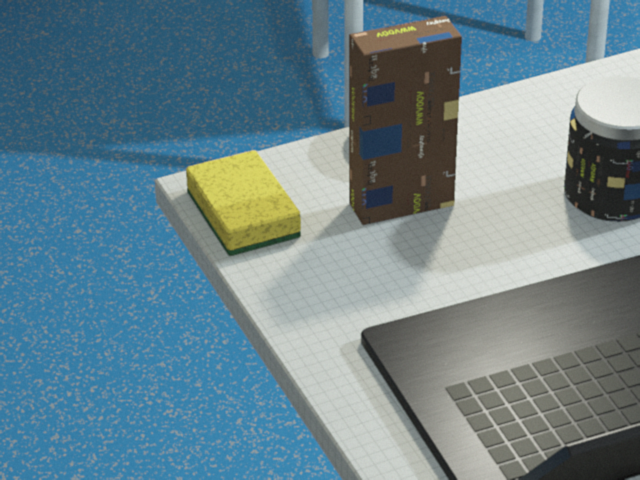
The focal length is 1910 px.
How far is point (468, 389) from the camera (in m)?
1.498
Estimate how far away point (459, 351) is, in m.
1.536
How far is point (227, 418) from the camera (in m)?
2.612
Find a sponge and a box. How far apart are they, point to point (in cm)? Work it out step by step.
Sponge: pixel (243, 203), depth ≈ 166.9 cm
Box: pixel (403, 119), depth ≈ 163.4 cm
Offset in the image plane ≈ 15.5 cm
Depth offset = 166.9 - 163.4 = 3.5 cm
Distance = √(offset in the image plane² + depth offset²) = √(15.5² + 3.5²) = 15.9 cm
